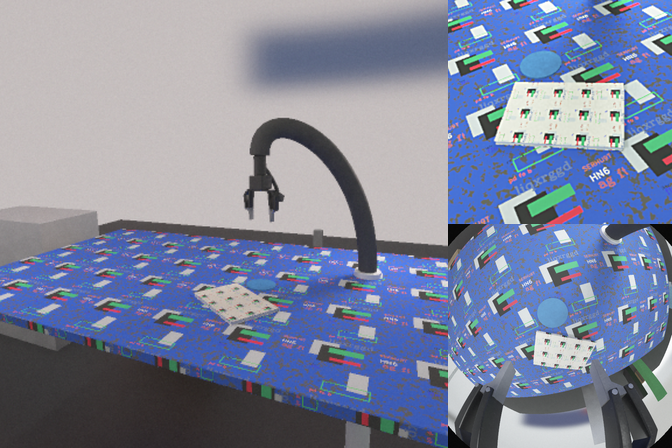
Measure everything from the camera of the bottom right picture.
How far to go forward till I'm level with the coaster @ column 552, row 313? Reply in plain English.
Looks like 0.221 metres.

